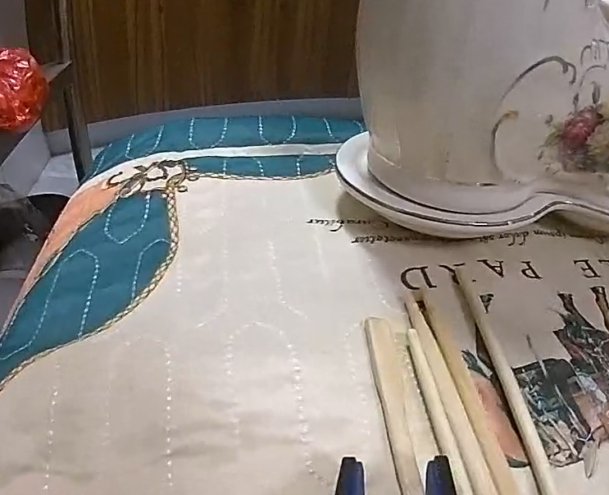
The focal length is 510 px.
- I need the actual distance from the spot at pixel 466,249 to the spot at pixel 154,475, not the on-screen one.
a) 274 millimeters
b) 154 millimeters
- b) 154 millimeters
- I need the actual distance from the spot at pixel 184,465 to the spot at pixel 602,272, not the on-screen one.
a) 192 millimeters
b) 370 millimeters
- a) 192 millimeters
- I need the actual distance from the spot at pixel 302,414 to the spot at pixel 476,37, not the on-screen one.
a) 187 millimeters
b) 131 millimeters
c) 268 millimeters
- b) 131 millimeters
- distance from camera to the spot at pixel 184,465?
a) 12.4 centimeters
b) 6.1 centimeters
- a) 12.4 centimeters
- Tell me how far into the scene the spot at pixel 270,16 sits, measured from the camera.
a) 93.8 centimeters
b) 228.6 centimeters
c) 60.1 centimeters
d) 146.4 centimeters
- d) 146.4 centimeters
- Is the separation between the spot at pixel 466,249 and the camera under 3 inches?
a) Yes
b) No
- b) No
